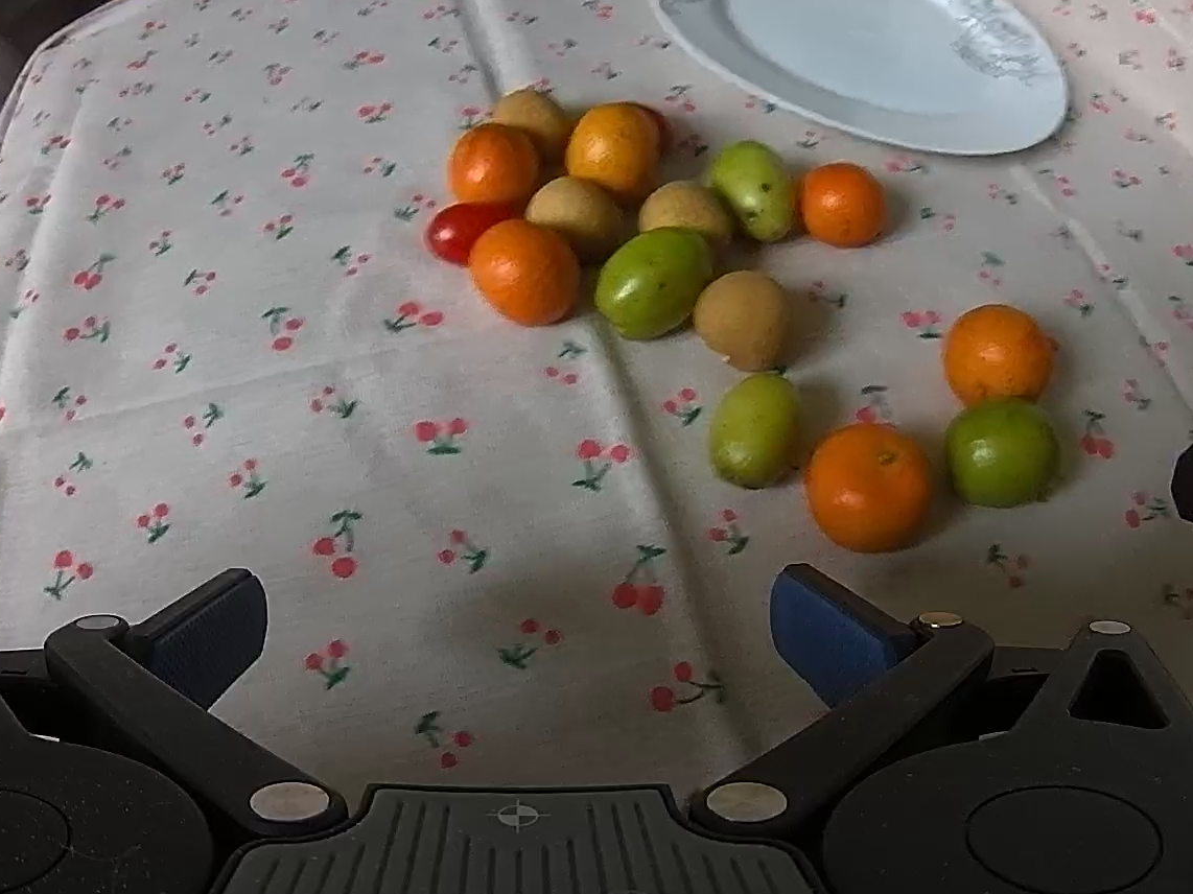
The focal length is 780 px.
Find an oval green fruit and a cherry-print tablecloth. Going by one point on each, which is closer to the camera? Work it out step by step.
Oval green fruit: at (753, 429), depth ≈ 18.4 cm
Cherry-print tablecloth: at (270, 251), depth ≈ 25.6 cm
Comparison: 18.4 < 25.6
Closer to the camera: oval green fruit
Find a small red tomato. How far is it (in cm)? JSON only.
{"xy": [463, 231], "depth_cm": 23.4}
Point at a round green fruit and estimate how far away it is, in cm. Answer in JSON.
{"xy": [1000, 448], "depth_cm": 16.9}
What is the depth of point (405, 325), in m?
0.235
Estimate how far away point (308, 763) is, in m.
0.161
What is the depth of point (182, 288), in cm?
24.9
